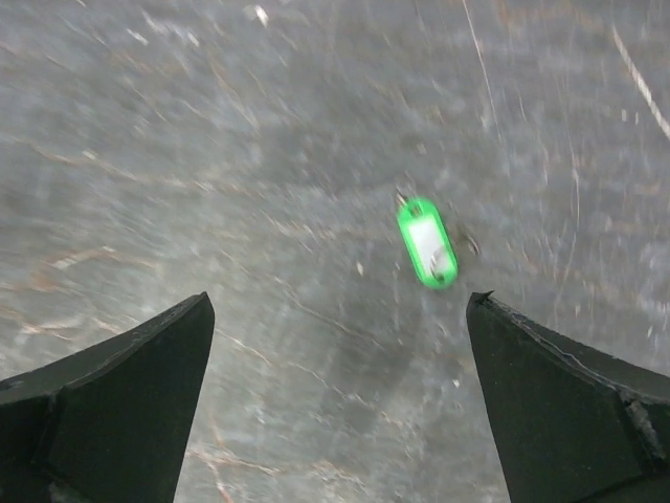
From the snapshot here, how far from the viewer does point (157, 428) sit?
0.10 metres

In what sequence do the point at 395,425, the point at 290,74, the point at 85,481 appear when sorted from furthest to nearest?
the point at 290,74
the point at 395,425
the point at 85,481

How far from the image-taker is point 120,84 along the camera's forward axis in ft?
0.87

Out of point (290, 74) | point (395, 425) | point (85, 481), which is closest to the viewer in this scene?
point (85, 481)

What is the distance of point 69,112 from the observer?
0.27 m

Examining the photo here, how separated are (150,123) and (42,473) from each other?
9.11 inches

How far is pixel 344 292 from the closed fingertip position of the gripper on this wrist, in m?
0.10

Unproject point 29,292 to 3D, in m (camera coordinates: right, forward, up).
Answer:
(-0.172, 0.256, -0.023)

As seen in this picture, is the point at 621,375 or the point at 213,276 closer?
the point at 621,375

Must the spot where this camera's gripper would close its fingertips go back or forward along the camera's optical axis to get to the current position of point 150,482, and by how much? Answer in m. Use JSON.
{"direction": "back", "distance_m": 0.048}

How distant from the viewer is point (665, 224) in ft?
0.79

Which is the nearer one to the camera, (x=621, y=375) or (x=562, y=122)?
(x=621, y=375)

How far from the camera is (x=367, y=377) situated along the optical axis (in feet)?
0.79

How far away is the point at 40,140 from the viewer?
0.27m

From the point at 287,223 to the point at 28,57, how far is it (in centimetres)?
18.6

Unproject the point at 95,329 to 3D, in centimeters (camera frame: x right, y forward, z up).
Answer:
(-13.2, 25.2, -4.3)

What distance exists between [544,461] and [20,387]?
100 mm

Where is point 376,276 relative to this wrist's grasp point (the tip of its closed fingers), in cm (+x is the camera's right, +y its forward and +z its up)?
(2.1, 9.7, 0.4)

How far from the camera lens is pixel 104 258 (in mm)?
256

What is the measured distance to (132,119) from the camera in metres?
0.26

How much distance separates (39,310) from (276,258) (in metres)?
0.14

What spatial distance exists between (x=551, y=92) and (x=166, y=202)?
0.737 feet

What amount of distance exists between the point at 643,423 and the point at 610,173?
0.22m

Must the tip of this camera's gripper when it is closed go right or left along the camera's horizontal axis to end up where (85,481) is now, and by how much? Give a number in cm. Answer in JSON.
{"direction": "left", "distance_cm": 4.4}

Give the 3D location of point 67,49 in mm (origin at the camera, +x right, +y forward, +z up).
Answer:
(-158, 269, 119)

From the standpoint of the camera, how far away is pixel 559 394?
8.6 cm
